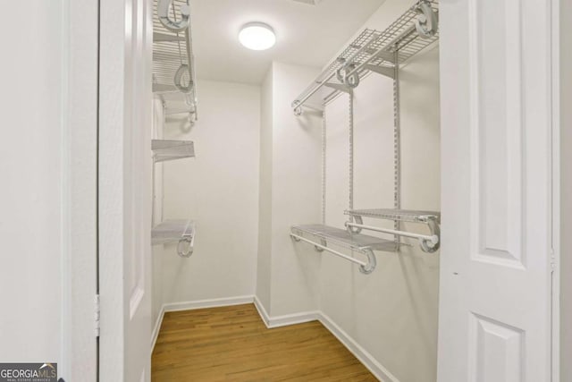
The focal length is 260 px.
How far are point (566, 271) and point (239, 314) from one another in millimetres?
2472

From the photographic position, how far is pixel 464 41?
85 cm

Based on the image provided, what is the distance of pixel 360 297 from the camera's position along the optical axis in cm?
191

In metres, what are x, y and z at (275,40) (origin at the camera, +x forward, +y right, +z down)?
(2.09, -0.08, -1.22)

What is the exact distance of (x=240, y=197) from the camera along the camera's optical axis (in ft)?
9.45

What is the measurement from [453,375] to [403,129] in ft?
3.92

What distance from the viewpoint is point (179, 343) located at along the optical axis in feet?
6.67

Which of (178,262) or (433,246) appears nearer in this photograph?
(433,246)

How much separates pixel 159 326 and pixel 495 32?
284 cm

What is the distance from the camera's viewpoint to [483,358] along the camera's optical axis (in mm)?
788

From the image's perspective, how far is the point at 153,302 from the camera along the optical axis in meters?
2.02

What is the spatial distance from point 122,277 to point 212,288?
8.18 feet

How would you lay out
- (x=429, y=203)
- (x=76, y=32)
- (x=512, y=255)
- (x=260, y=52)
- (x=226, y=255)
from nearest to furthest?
(x=76, y=32), (x=512, y=255), (x=429, y=203), (x=260, y=52), (x=226, y=255)

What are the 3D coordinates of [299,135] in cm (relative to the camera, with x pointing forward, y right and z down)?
(251, 14, -54)

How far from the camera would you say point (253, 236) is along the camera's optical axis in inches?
115

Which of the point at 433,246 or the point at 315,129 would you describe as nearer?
the point at 433,246

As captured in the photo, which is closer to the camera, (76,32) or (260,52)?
(76,32)

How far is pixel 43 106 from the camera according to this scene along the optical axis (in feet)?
1.47

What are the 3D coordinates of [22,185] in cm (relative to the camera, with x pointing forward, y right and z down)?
(43, -44, -1)

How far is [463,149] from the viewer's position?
2.78 ft

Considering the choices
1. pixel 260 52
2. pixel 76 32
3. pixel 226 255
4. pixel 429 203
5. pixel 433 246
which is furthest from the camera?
pixel 226 255

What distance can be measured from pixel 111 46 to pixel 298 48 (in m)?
2.05

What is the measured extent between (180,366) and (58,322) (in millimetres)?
1667
